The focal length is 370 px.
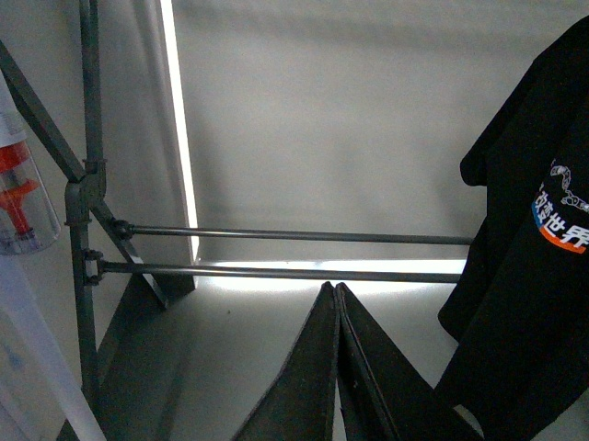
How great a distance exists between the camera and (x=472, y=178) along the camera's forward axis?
2.572ft

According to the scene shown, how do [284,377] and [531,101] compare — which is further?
[531,101]

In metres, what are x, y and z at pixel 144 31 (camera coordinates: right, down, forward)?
(-0.459, -0.595, 1.114)

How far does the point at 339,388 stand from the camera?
0.088 metres

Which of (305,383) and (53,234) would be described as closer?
(305,383)

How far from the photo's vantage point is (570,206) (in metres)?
0.538

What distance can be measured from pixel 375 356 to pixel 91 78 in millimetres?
995

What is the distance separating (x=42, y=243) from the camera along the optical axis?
22.37 inches

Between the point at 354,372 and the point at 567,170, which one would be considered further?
the point at 567,170

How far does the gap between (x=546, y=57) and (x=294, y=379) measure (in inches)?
29.75

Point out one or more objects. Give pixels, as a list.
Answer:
- black printed garment (525,276)

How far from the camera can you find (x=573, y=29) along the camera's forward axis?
1.875 ft

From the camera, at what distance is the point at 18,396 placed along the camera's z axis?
30.31 inches

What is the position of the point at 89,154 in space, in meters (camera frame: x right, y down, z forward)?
(-0.521, -0.181, 0.930)

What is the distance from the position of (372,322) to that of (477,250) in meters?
0.795

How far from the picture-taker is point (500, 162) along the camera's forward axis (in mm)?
672

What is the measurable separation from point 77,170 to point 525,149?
0.920 m

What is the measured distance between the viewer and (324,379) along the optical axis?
67 millimetres
